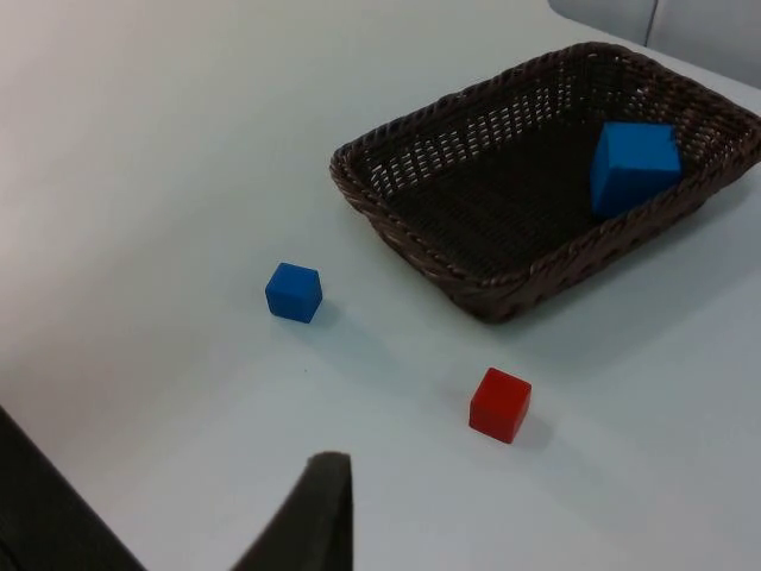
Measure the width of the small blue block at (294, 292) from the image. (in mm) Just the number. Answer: 41
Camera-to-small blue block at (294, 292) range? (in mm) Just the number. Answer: 494
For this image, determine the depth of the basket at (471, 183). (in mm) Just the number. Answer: 588
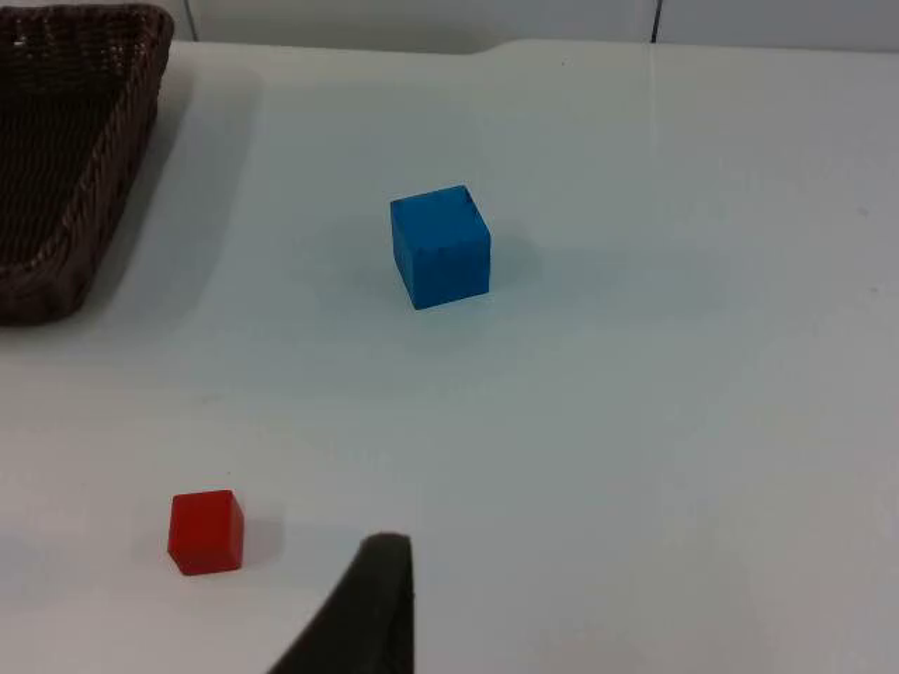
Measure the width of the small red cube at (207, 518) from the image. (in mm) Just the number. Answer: 34
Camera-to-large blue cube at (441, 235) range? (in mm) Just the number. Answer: 500
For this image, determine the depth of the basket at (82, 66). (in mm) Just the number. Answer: 659
